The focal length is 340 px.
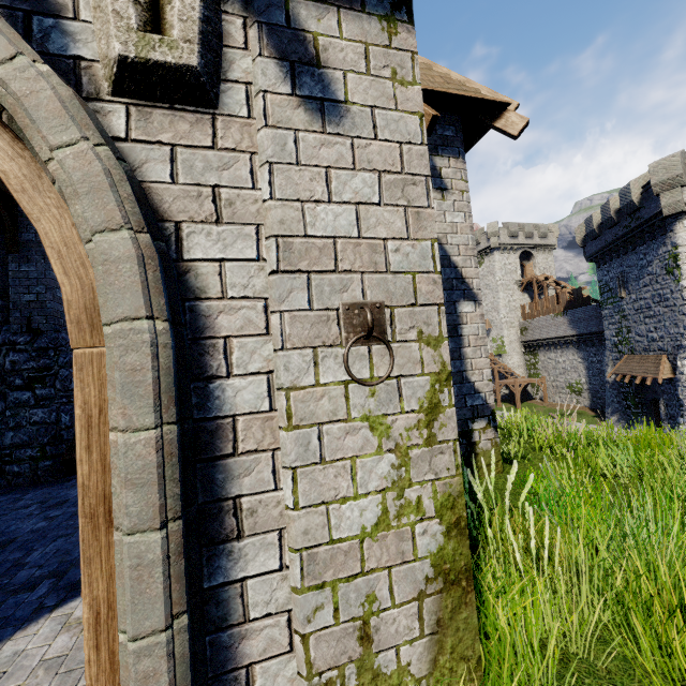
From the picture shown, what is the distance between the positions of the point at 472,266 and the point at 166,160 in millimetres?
5046

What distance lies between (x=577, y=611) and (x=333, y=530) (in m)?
2.02

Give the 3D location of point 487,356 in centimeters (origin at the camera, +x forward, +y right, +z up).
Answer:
(563, 237, -22)

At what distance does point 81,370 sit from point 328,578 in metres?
1.46

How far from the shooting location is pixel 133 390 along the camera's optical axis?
1255mm

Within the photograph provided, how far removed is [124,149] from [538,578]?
13.2 feet

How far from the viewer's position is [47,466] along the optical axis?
754 centimetres

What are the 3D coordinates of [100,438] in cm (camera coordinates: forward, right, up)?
(148, -105, -41)

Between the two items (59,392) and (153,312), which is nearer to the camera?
(153,312)

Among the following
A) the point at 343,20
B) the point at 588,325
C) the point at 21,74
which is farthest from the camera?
the point at 588,325

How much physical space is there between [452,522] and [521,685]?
3.61 feet

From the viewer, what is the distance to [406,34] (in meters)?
2.00

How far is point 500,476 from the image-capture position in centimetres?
541

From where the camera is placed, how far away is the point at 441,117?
5742 millimetres

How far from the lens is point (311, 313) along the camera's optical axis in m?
1.70

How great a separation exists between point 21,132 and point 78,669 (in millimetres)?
3399

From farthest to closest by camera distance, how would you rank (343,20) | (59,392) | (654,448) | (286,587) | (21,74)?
(59,392) > (654,448) > (343,20) > (286,587) > (21,74)

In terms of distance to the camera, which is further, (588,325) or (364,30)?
(588,325)

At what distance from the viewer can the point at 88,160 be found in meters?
1.28

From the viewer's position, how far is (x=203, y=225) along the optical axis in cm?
163

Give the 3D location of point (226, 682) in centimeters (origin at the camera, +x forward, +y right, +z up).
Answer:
(150, -51, -148)

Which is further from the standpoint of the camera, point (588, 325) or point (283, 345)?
point (588, 325)

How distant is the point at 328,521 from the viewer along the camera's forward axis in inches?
64.5
